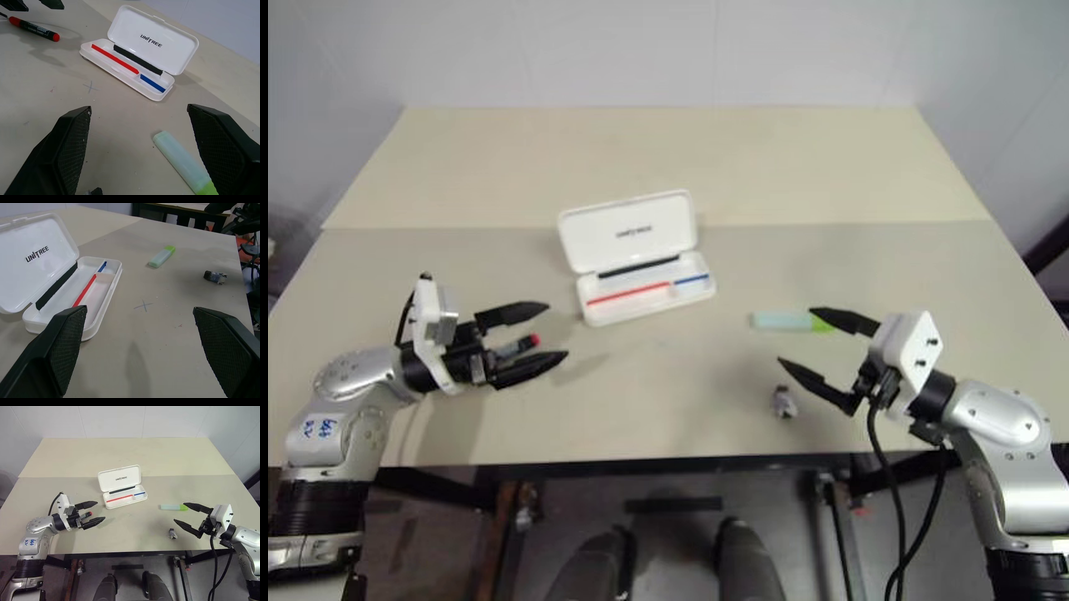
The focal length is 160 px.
Measured point to point, the spot at (65,62) and the red marker at (33,28) are 12 centimeters apart.
Along the camera's viewing axis, the red marker at (33,28) is 35 centimeters out.
The distance of the spot at (77,114) from the spot at (57,99) is about 19 centimeters.
In this photo, of the spot at (77,114) and the spot at (65,62), the more distant one is the spot at (65,62).
As far as I can tell, the spot at (153,70) is 37 centimeters from the camera.
The spot at (161,86) lies at a distance from the spot at (73,145) of about 27 centimeters.
